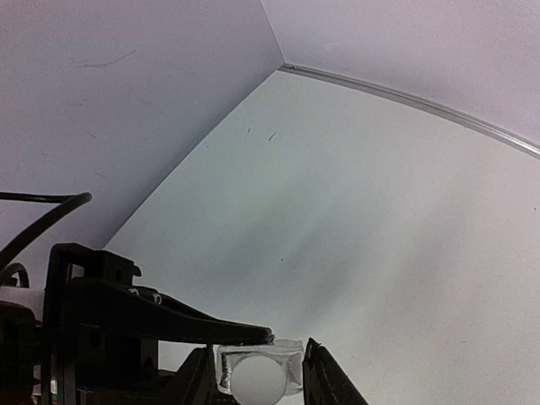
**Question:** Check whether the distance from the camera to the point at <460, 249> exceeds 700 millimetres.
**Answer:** nope

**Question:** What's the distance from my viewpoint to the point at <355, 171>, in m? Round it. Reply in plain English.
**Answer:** Along the camera's viewing axis, the point at <355, 171> is 0.49 metres out.

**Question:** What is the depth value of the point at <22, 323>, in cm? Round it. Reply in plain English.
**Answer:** Along the camera's viewing axis, the point at <22, 323> is 8 centimetres out.

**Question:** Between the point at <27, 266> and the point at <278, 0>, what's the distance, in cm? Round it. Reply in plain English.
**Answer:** The vector from the point at <27, 266> to the point at <278, 0> has a length of 79 centimetres.

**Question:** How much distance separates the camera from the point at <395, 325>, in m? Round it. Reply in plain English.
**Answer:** The point at <395, 325> sits 0.35 metres from the camera.

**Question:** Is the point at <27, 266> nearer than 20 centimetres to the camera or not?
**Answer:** nope

